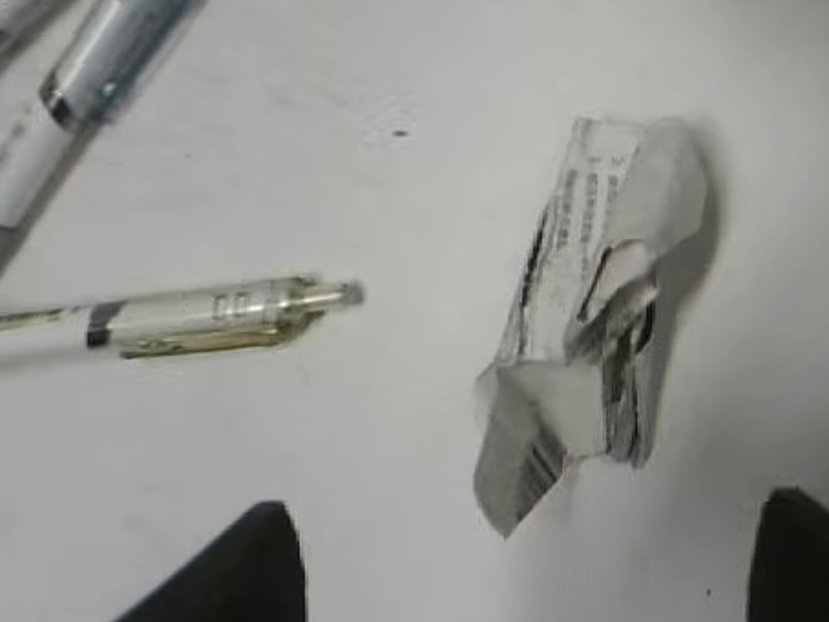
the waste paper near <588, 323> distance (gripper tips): 0.064 m.
